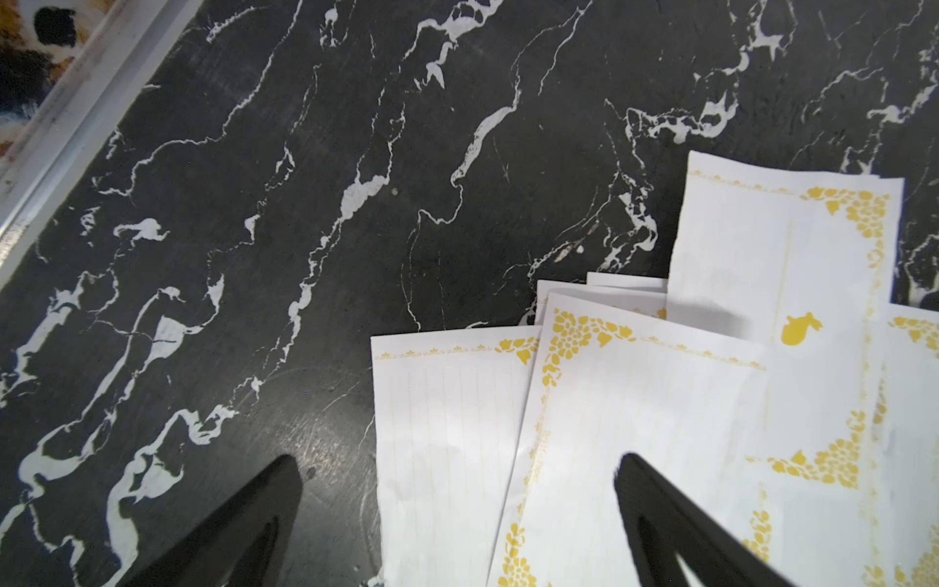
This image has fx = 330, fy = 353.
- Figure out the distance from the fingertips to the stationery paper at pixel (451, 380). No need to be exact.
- Approx. 7 cm.
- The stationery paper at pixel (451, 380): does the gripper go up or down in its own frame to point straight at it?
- Down.
